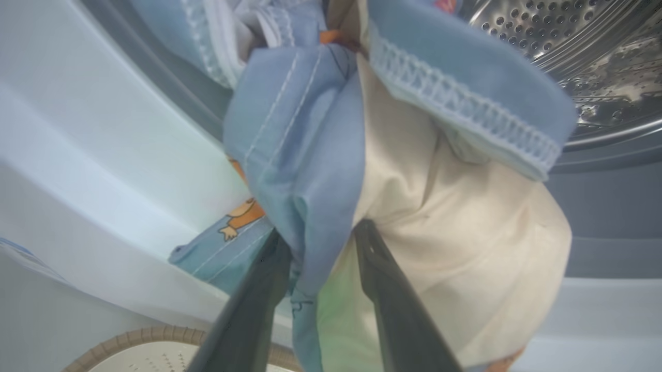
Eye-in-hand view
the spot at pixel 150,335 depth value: 18.2 cm
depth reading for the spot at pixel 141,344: 17.7 cm
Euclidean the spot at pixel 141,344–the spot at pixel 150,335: 0.8 cm
